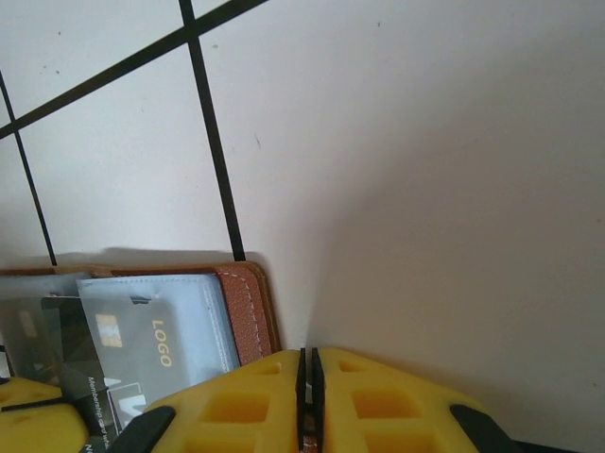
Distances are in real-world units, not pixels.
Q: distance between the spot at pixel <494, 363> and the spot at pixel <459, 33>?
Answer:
6.0 cm
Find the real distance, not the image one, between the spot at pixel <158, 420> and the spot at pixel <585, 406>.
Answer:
7.3 cm
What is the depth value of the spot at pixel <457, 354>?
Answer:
7.4 cm
